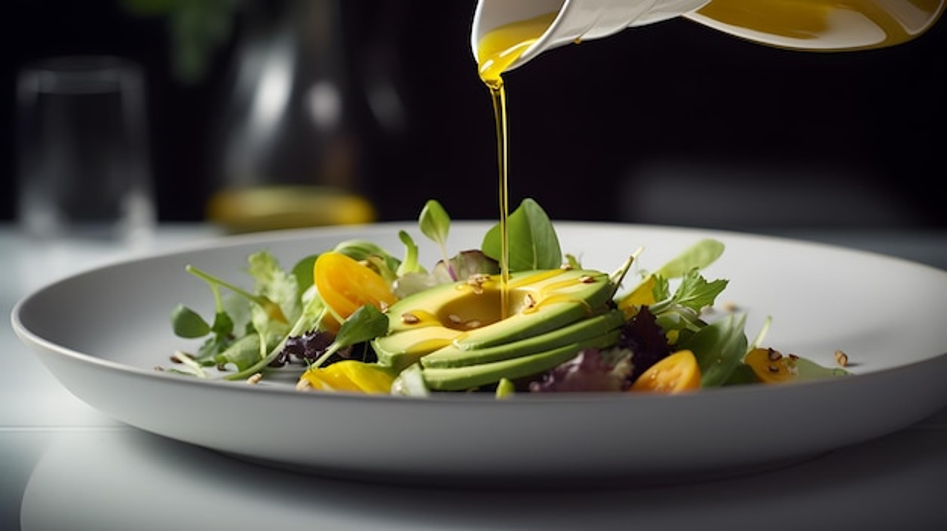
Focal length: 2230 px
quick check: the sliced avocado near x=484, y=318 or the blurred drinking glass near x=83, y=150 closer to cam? the sliced avocado
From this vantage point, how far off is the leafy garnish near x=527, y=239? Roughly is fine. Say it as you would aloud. eighty-nine centimetres
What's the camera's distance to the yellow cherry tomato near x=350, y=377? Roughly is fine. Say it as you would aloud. seventy-seven centimetres
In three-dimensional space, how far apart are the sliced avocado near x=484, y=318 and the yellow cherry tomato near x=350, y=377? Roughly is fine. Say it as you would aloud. seven centimetres
